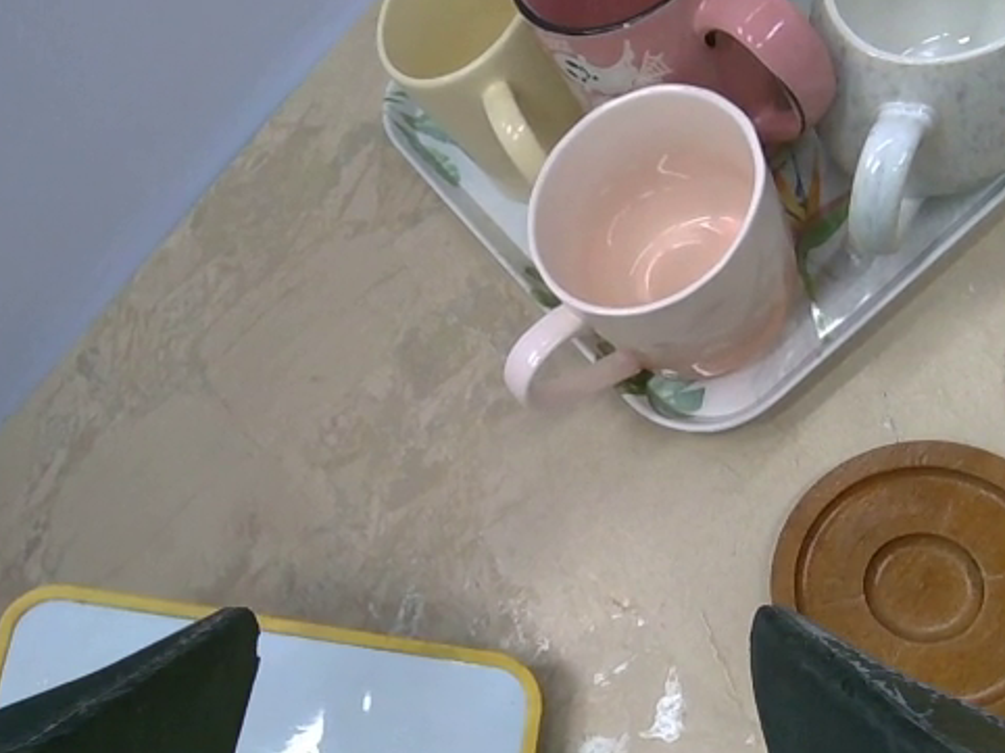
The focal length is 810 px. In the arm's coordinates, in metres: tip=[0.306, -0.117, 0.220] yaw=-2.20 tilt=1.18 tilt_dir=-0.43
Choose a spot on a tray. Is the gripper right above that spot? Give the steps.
Tray: at (726, 405)
Where the gripper would land: (743, 689)
Gap right in the image ~ 0.003 m
Gap up in the image ~ 0.118 m
Image right, in the arm's axes = (cos(yaw), sin(yaw)) = (cos(-2.20), sin(-2.20)) = (-0.589, -0.808)
Image up, in the arm's axes = (-sin(yaw), cos(yaw)) = (0.808, -0.589)
Move = gap right * image right + gap up * image up = 0.003 * (-0.589, -0.808) + 0.118 * (0.808, -0.589) = (0.094, -0.072) m
Goal = tip + move = (0.306, -0.117) + (0.094, -0.072) = (0.400, -0.189) m
Distance to move = sqrt(0.094**2 + (-0.072)**2) = 0.118 m
Lined up (within 0.02 m)? 0.118 >= 0.02, so no
